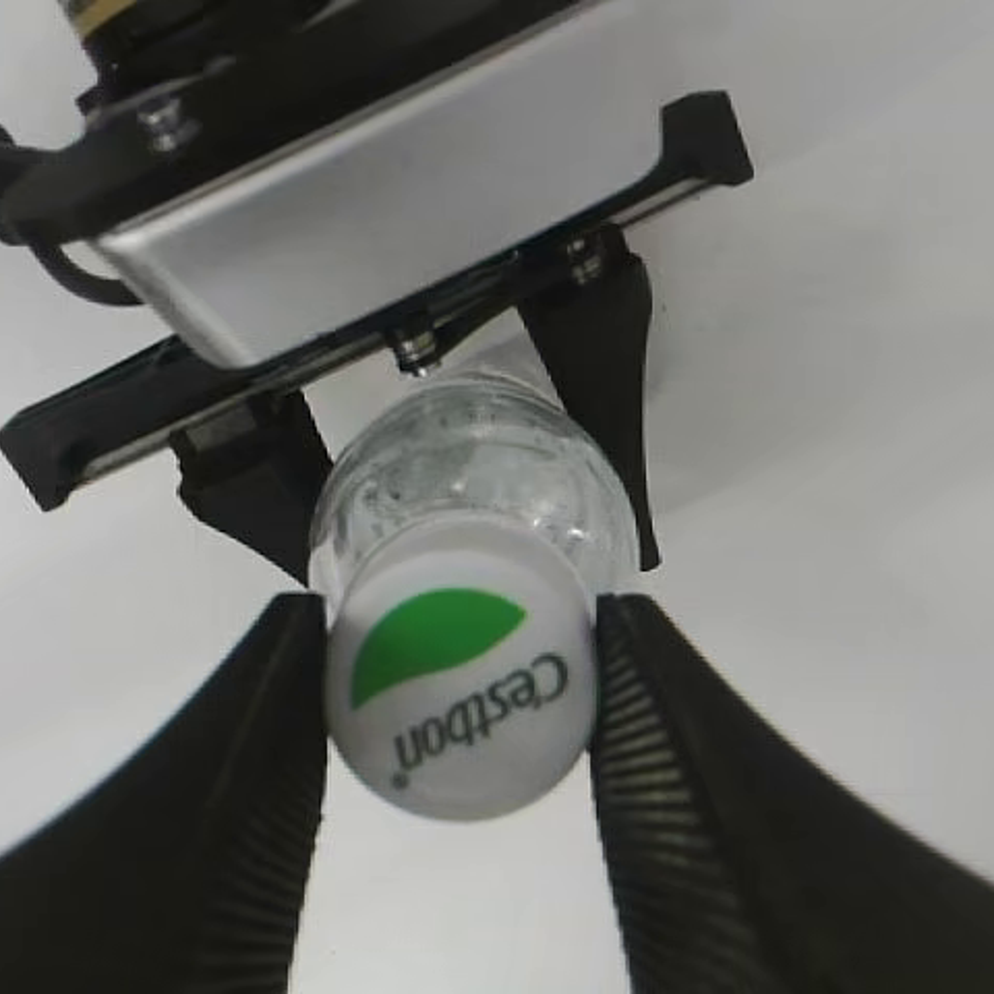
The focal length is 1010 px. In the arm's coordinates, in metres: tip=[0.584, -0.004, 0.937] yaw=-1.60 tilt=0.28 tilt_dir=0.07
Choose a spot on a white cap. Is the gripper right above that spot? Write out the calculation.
White cap: pixel (458, 703)
Where the gripper would land: (463, 671)
Offset right in the picture: about -0.001 m
Offset up in the picture: about 0.000 m
Picture right, in the arm's axes = (cos(yaw), sin(yaw)) = (cos(-1.60), sin(-1.60)) = (-0.029, -1.000)
Picture up, in the arm's axes = (-sin(yaw), cos(yaw)) = (1.000, -0.029)
Move = offset right * picture right + offset up * picture up = -0.001 * (-0.029, -1.000) + 0.000 * (1.000, -0.029) = (0.000, 0.001) m
New position = tip + move = (0.584, -0.004) + (0.000, 0.001) = (0.584, -0.003) m
Distance to move = sqrt(0.000^2 + 0.001^2) = 0.001 m
Lined up (within 0.02 m)? 0.001 < 0.02, so yes
